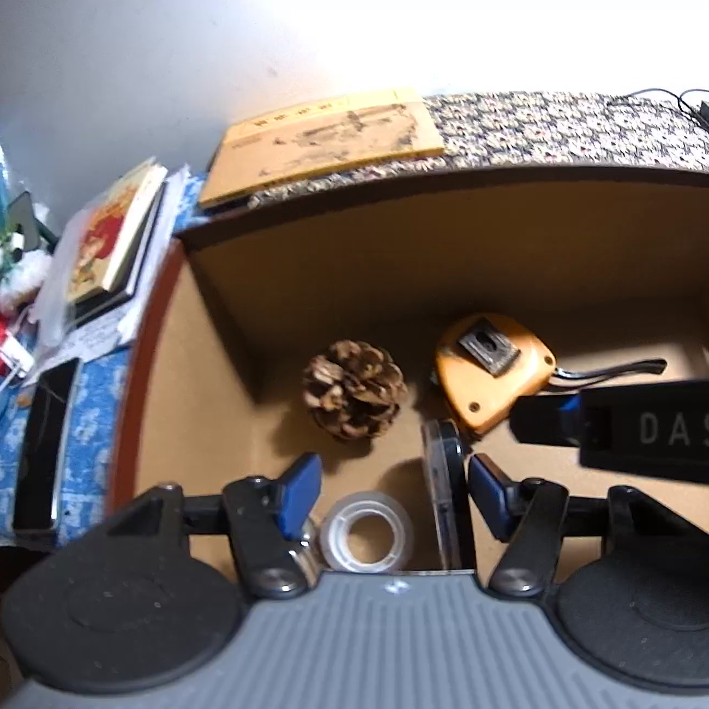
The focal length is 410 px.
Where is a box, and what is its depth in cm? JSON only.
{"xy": [212, 382], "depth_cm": 18.0}
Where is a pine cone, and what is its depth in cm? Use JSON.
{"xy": [354, 390], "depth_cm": 18.9}
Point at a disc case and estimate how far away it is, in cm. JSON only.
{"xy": [444, 491], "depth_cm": 15.5}
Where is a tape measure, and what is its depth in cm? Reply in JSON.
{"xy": [491, 371], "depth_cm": 20.4}
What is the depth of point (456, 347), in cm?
21.4
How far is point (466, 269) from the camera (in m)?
0.20
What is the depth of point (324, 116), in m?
0.41
